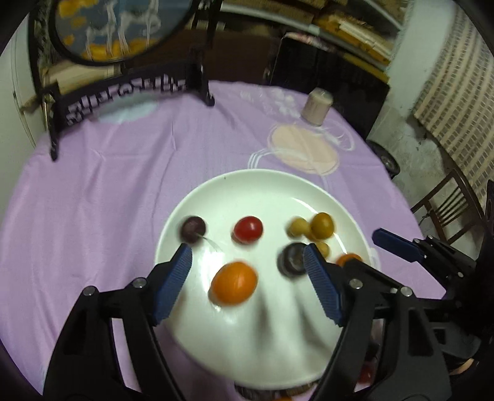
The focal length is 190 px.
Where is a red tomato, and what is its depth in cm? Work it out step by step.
Position in the image: (247, 230)
Edges: (234, 236), (261, 223)
Size in pixels = √((261 - 234)² + (236 - 223)²) = 30 px
True size ≈ 3.3 cm
Depth = focal length × true size / size in pixels = 190 × 3.3 / 30 = 20.9 cm
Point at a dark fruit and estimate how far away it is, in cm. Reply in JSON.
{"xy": [193, 230], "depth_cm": 17.6}
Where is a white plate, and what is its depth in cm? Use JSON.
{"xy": [277, 340], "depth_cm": 15.2}
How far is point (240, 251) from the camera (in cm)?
20.7
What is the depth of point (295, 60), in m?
0.864
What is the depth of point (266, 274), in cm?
19.8
